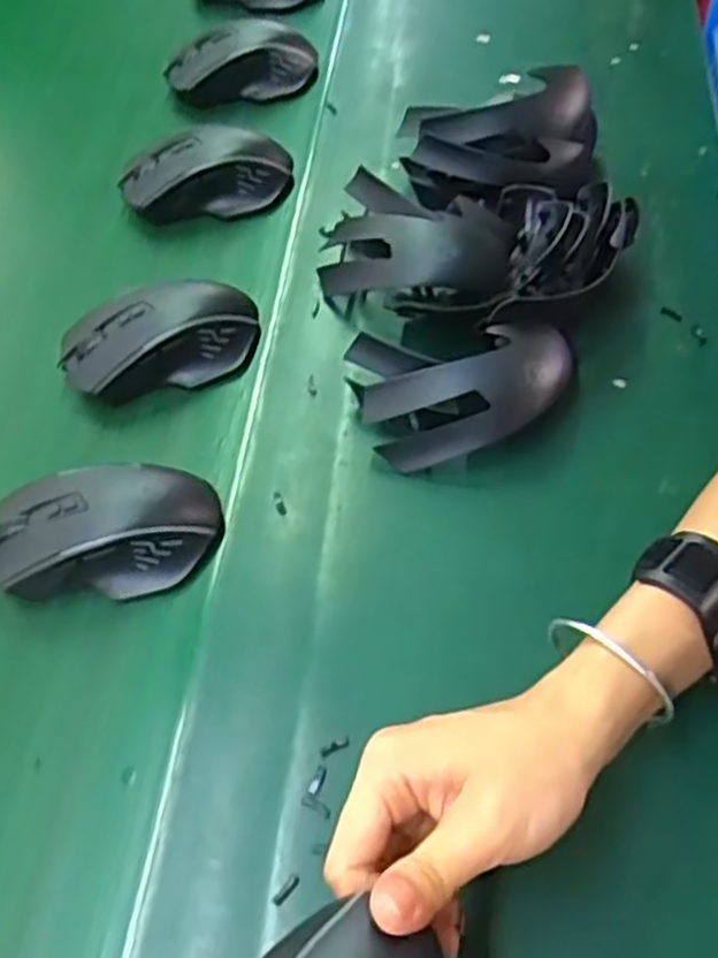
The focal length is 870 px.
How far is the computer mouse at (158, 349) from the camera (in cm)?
52.0
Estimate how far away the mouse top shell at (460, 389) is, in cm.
47.1
